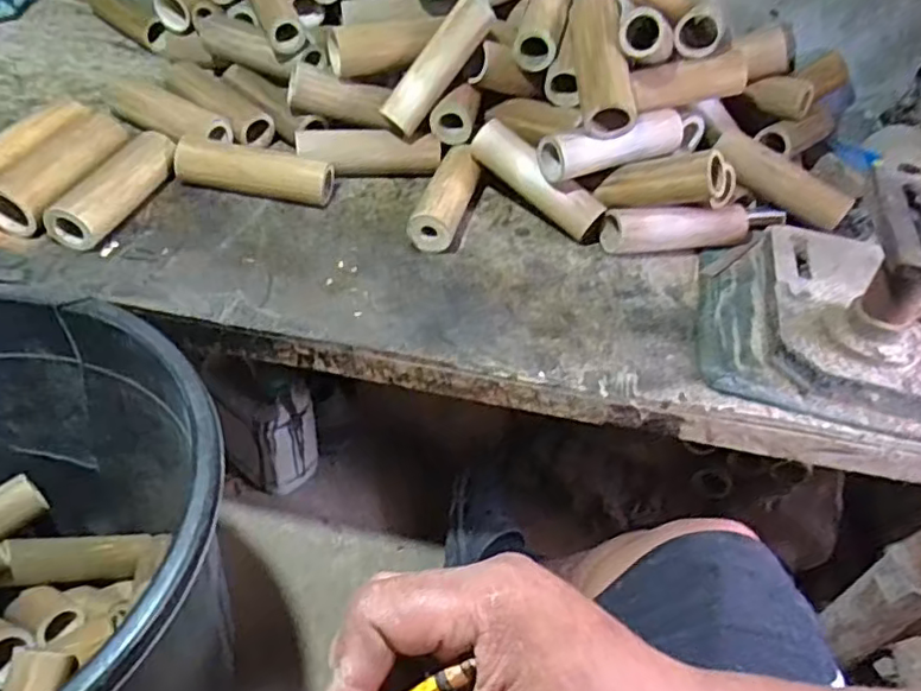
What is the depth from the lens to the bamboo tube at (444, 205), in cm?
85.7
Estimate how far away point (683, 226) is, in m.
0.84
